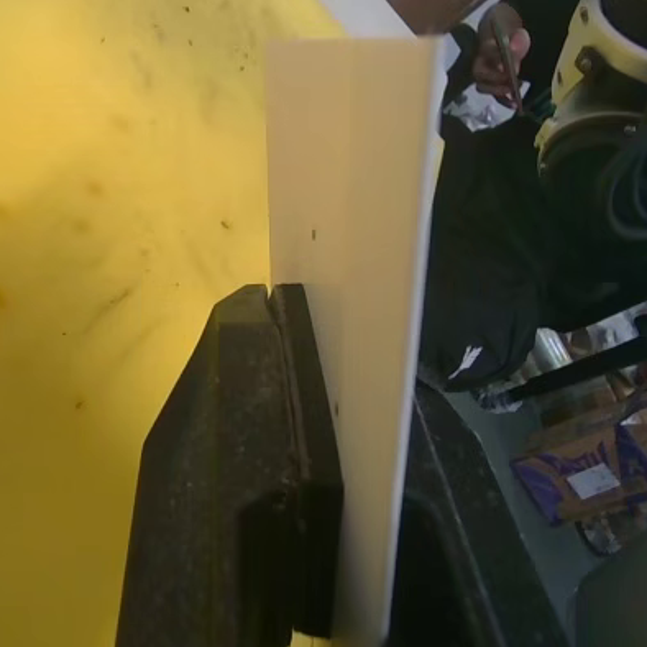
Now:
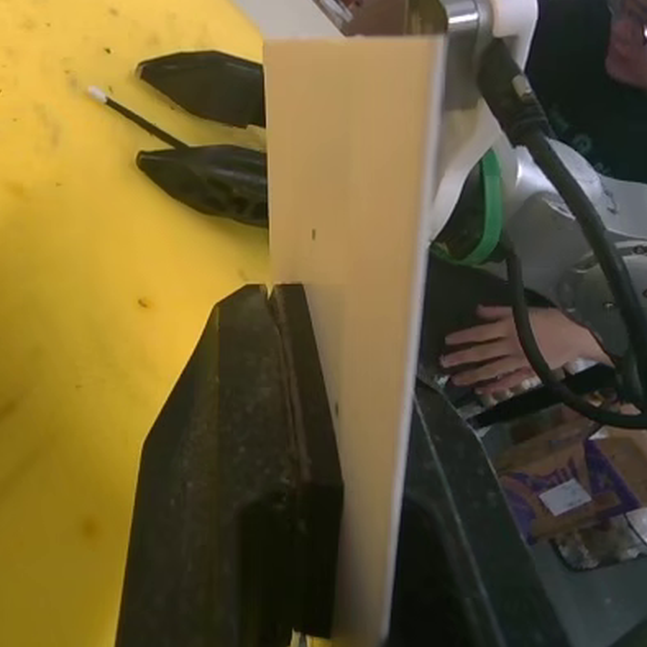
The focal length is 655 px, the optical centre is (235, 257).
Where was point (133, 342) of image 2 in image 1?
[218, 256]
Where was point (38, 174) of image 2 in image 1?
[136, 112]
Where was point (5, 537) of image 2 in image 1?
[129, 388]
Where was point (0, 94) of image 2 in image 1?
[103, 42]
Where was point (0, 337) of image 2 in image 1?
[116, 238]
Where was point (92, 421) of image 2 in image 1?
[189, 312]
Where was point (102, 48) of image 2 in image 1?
[182, 6]
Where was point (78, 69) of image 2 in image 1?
[163, 25]
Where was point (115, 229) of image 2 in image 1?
[200, 162]
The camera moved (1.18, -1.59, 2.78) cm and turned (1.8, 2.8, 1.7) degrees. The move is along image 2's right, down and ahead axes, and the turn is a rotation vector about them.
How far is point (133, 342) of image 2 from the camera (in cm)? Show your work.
Match in image 1: (218, 256)
Lens distortion: small
Corrected for the turn = (218, 256) rotated by (-1.8, -2.8, -1.7) degrees = (186, 278)
Disparity in y = 278 - 342 = -64 px
Pixels from centre = 278 - 257 = 21 px
Depth = (focal length · move down - pixels from centre · move ahead) / disparity = (655 · (-1.59) - 21 · 2.78) / (-64) = (-1041.45 - 58.38) / (-64) = -1099.83 / (-64) = 17.2 cm
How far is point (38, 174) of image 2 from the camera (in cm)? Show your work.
Match in image 1: (136, 112)
Lens distortion: small
Corrected for the turn = (136, 112) rotated by (-1.8, -2.8, -1.7) degrees = (100, 136)
Disparity in x = 100 - 38 = 62 px
Pixels from centre = 100 - 235 = -135 px
Depth = (focal length · move right - pixels from centre · move ahead) / disparity = (655 · 1.18 - (-135) · 2.78) / 62 = (772.9 - (-375.3)) / 62 = 1148.2 / 62 = 18.5 cm
